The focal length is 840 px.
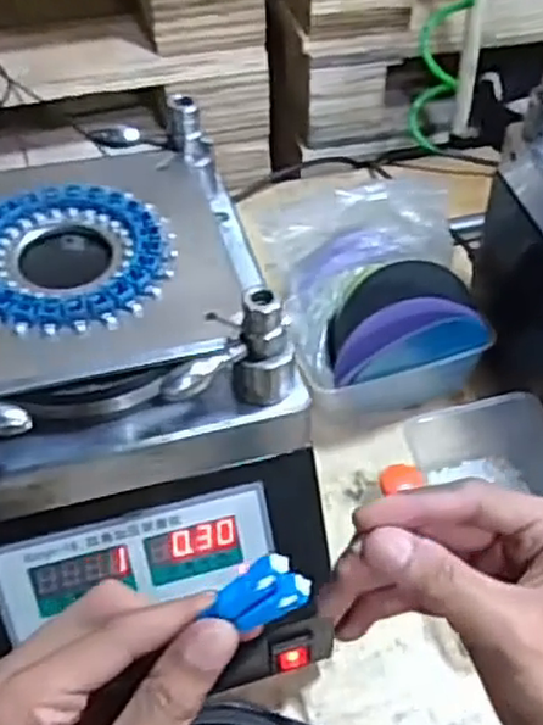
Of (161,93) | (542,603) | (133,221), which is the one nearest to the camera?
(542,603)

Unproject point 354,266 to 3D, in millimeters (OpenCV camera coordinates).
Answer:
(73, -79, 712)

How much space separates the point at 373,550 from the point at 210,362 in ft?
0.506

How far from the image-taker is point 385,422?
0.734m

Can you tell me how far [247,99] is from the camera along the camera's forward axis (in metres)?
1.016

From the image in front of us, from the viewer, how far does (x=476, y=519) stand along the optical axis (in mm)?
310

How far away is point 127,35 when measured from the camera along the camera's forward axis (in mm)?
975

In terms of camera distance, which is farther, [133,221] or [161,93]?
[161,93]

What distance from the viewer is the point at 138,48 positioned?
97.2cm

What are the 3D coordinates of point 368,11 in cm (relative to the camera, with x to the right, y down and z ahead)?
(11.2, -38.6, 95.8)

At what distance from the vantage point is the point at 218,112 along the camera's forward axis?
102.4 centimetres

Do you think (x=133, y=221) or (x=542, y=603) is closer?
(x=542, y=603)

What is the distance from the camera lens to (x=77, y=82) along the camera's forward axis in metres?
0.962

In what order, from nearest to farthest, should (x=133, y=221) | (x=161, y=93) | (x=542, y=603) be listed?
(x=542, y=603) < (x=133, y=221) < (x=161, y=93)

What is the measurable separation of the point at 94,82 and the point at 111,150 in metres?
0.463

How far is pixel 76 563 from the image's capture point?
1.558ft

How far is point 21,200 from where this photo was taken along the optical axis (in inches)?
19.82

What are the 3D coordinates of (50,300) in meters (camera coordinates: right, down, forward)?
(-0.111, -0.030, 0.451)

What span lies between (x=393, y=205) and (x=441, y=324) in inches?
5.36

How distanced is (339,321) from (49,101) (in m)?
0.448

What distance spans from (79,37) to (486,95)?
0.483 m

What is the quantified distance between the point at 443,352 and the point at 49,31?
58.0 centimetres
